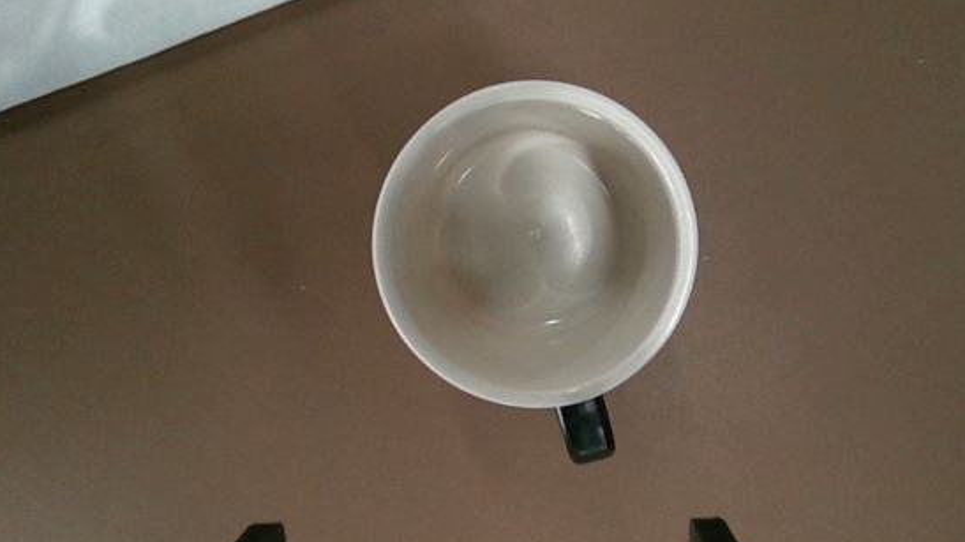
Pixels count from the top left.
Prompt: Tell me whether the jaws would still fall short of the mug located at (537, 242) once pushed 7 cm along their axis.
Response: yes

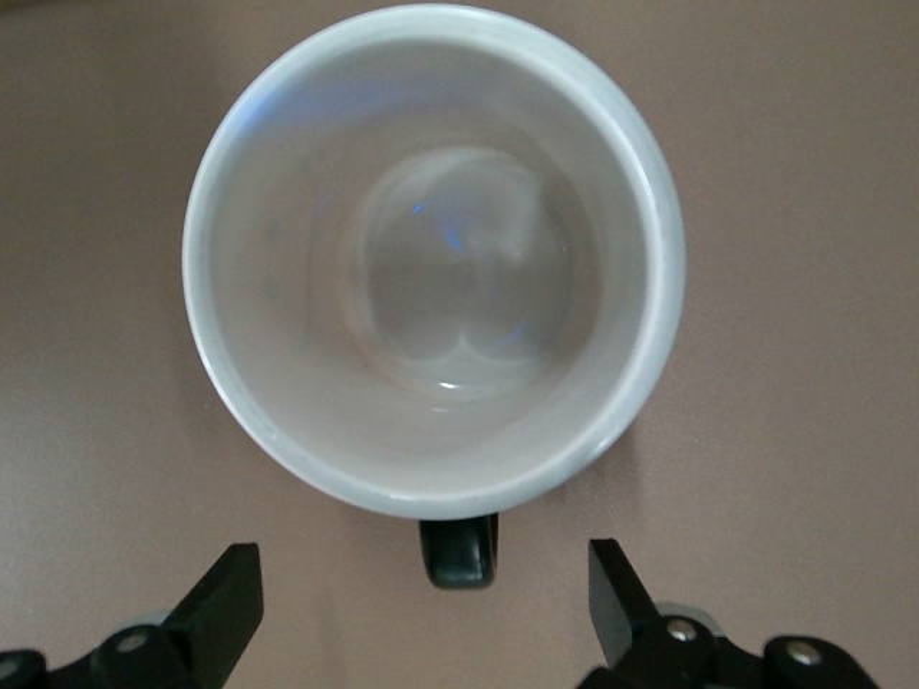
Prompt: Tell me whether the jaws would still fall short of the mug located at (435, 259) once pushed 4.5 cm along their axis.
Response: no

